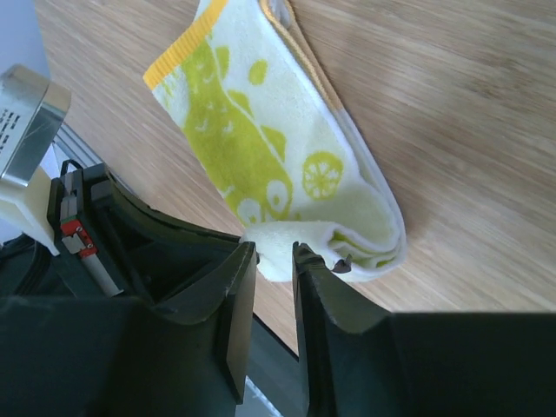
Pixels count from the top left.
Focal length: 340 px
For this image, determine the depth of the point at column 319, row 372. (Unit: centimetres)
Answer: Estimated at 6.8 cm.
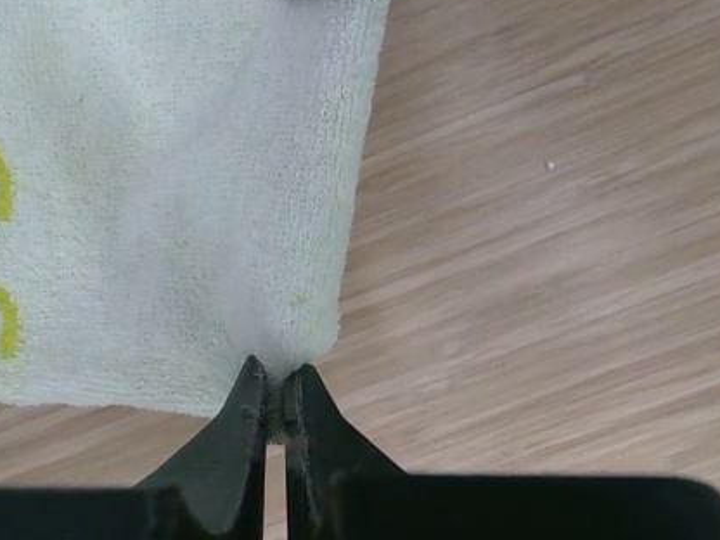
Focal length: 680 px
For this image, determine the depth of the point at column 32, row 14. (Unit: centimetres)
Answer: Estimated at 15.1 cm.
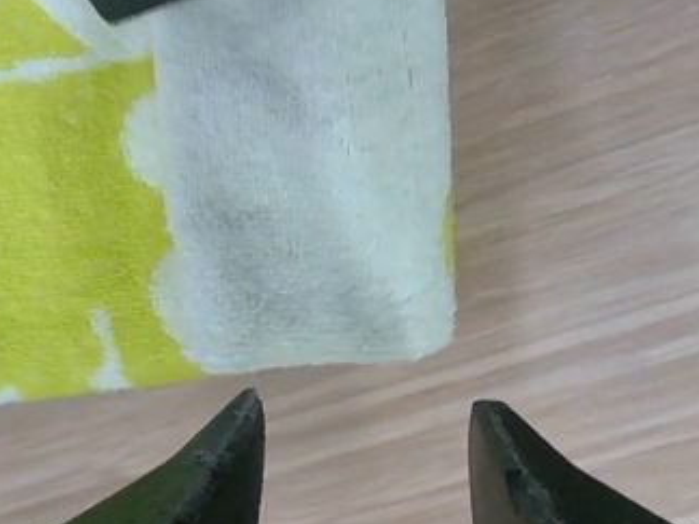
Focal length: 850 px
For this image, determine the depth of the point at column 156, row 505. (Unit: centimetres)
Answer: Estimated at 9.4 cm.
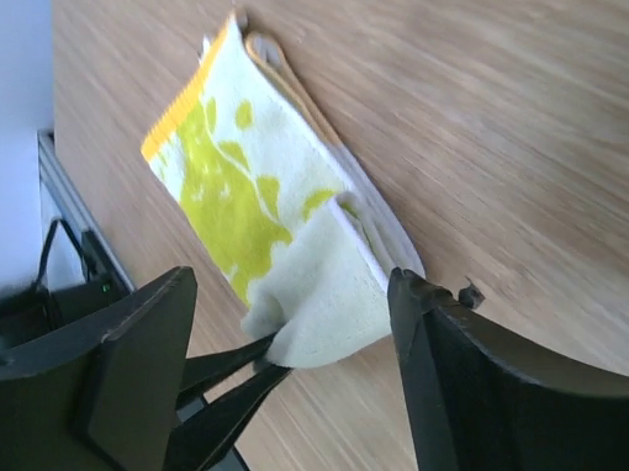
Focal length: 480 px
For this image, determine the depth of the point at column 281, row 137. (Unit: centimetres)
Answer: Estimated at 24.0 cm.
